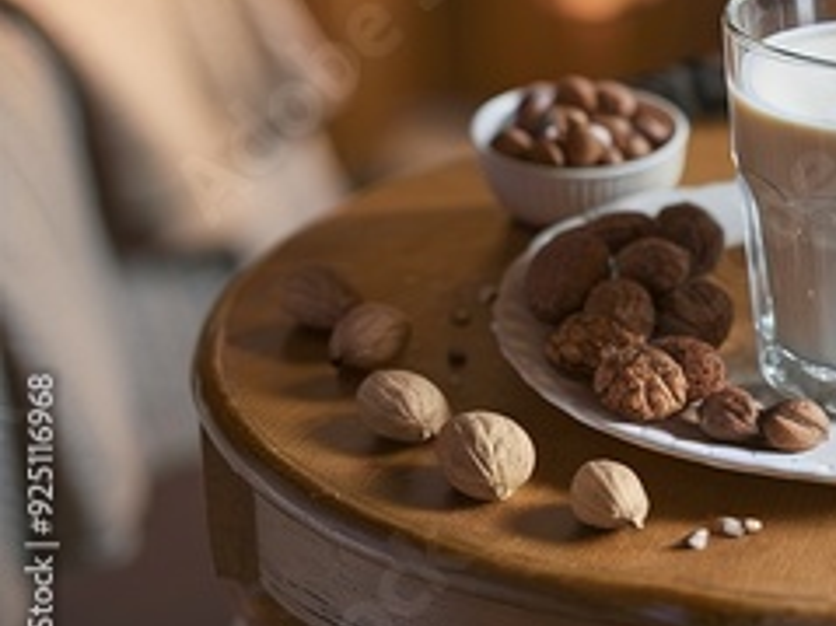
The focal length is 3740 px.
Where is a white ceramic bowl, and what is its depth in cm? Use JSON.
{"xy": [571, 183], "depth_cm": 109.7}
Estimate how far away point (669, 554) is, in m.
0.918
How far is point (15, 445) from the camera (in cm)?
138.1
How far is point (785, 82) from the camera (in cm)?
97.4
